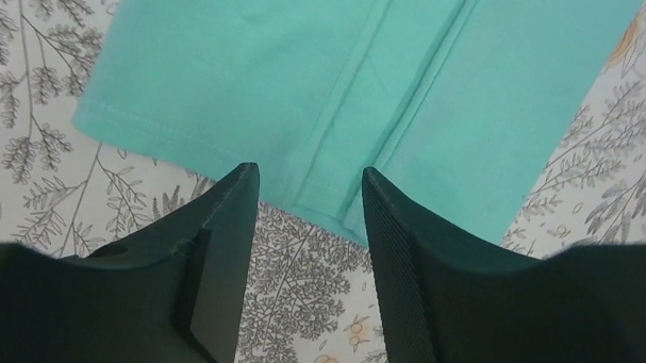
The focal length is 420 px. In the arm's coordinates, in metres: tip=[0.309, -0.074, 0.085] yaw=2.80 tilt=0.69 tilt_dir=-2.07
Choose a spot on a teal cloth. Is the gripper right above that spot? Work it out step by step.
Teal cloth: at (323, 22)
Spot straight below the gripper: (290, 132)
Offset right in the picture ≈ 0.016 m
Offset up in the picture ≈ 0.056 m
Picture right, in the arm's axes = (cos(yaw), sin(yaw)) = (cos(2.80), sin(2.80)) = (-0.942, 0.335)
Picture up, in the arm's axes = (-sin(yaw), cos(yaw)) = (-0.335, -0.942)
Move = offset right × picture right + offset up × picture up = 0.016 × (-0.942, 0.335) + 0.056 × (-0.335, -0.942) = (-0.034, -0.047) m
New position = tip + move = (0.309, -0.074) + (-0.034, -0.047) = (0.275, -0.121) m
Distance to move = √((-0.034)² + (-0.047)²) = 0.058 m
Lined up (within 0.02 m)? 0.058 ≥ 0.02, so no
